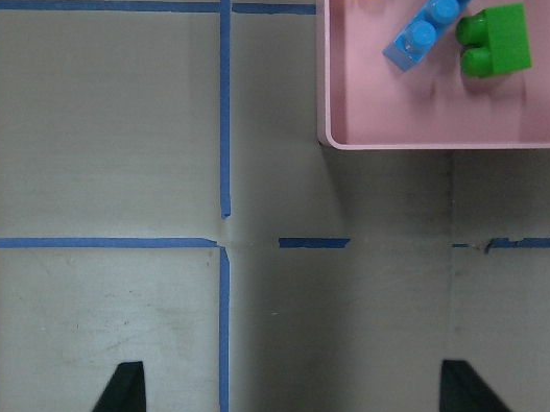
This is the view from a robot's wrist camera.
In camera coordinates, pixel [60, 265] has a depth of 490 mm.
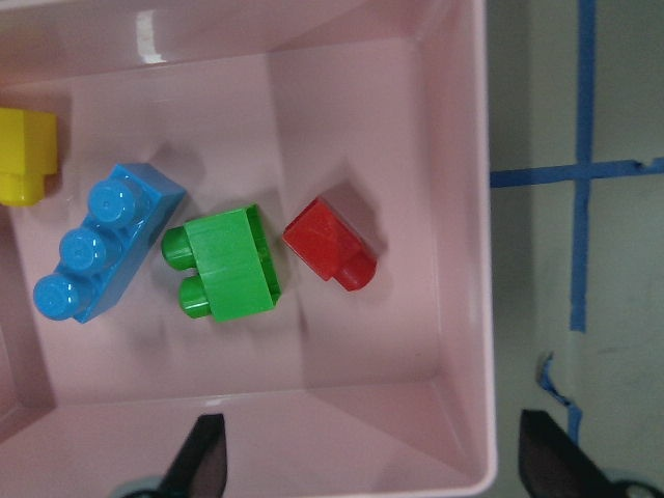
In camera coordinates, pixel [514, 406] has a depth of 329 mm.
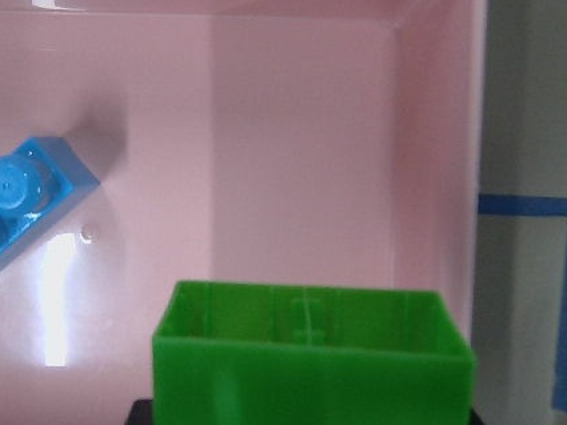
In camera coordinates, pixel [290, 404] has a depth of 116 mm.
